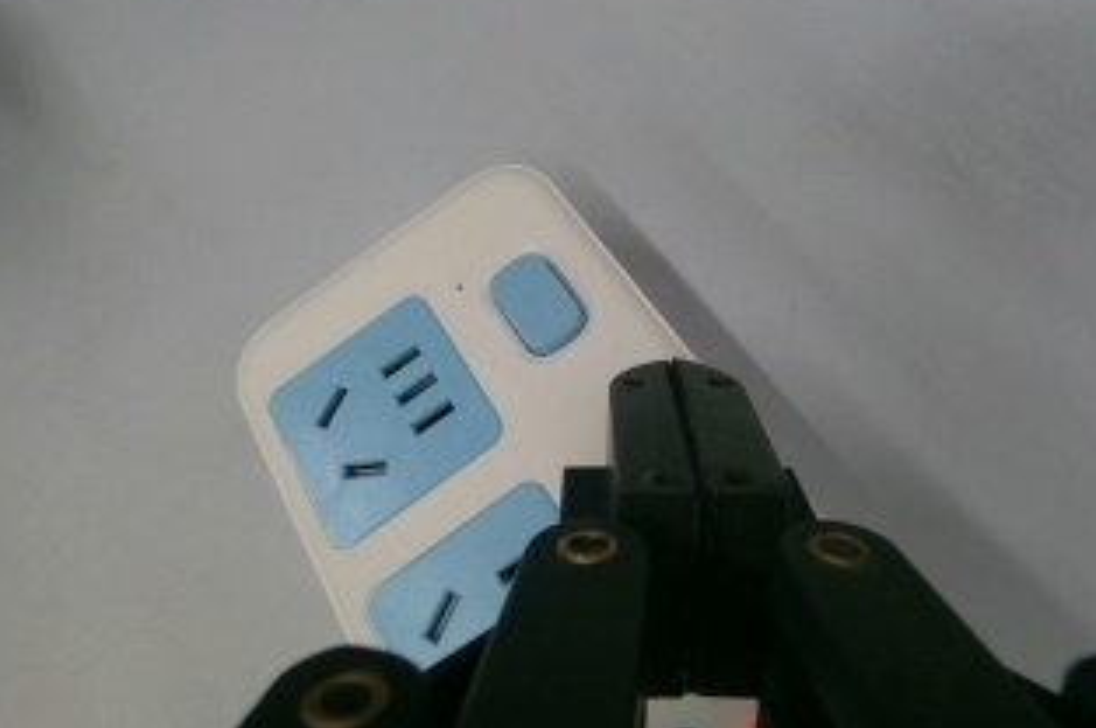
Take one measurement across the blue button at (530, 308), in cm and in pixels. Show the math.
Actual size ≈ 1.2 cm
Endpoints: (509, 323), (567, 284)
Size in the image = √((567 - 509)² + (323 - 284)²) = 70 px
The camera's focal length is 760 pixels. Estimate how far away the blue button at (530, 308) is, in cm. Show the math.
Distance = focal length · actual size / size in the image = 760 · 1.2 / 70 = 13.0 cm
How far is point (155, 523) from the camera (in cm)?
16.9
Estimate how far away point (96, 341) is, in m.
0.192
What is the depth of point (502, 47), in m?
0.195
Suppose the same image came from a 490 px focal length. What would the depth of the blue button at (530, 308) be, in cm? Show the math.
Distance = focal length · actual size / size in the image = 490 · 1.2 / 70 = 8.4 cm
